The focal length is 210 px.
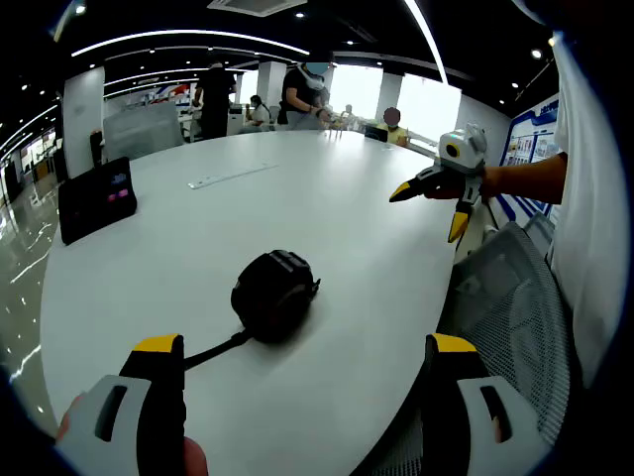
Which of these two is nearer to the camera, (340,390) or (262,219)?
(340,390)

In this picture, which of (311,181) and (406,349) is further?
(311,181)

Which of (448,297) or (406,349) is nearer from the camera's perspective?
(406,349)

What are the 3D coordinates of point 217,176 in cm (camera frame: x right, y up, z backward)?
(-28.3, 19.3, -56.4)

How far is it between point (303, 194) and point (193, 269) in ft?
1.074

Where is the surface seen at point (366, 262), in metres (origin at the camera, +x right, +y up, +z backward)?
(0.092, -0.037, -0.345)

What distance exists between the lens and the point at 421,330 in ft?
0.801

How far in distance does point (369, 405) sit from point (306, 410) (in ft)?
0.225

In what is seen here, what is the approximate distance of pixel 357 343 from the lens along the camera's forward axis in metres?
0.229

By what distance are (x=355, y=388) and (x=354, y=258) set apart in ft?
0.698

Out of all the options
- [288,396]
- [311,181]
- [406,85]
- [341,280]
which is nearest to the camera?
[288,396]

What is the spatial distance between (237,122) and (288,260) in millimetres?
3326

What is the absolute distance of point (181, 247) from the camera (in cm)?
30.8

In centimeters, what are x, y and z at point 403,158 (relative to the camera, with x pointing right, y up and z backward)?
(62.6, 55.9, -125.3)

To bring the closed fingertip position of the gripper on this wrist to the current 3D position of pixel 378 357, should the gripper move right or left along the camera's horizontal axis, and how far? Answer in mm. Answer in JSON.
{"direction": "right", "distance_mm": 77}

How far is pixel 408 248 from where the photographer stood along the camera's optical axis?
1.302ft

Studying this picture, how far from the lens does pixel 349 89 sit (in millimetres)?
4752

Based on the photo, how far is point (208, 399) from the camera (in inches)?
5.63

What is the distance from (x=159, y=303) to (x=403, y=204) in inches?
24.77

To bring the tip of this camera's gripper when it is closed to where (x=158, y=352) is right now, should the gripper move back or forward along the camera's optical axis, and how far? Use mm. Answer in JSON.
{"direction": "back", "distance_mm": 50}

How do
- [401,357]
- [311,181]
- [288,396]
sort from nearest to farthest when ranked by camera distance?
[288,396] < [401,357] < [311,181]

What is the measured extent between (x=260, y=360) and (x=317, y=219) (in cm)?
30.3

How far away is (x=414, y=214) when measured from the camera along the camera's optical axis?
0.535m

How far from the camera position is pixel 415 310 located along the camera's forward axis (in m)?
0.271

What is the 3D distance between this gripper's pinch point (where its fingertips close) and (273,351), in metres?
0.118

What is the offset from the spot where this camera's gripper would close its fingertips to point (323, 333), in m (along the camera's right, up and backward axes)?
(0.011, -0.053, -0.118)

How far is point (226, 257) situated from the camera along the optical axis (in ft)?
1.016
